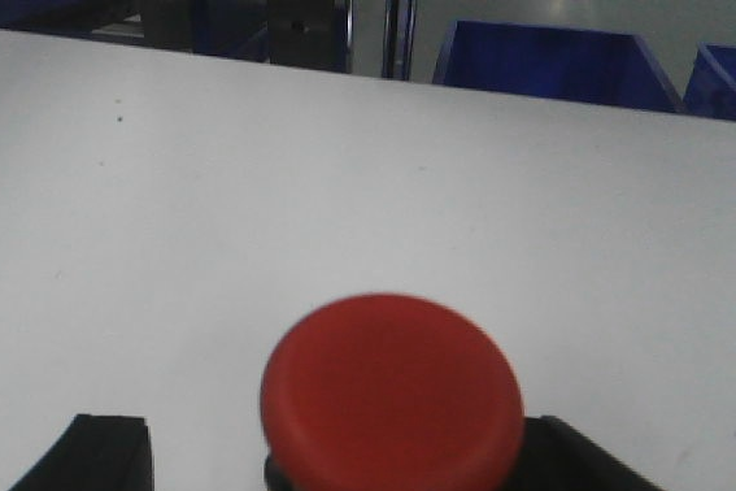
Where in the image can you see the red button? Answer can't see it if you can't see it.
(392,407)
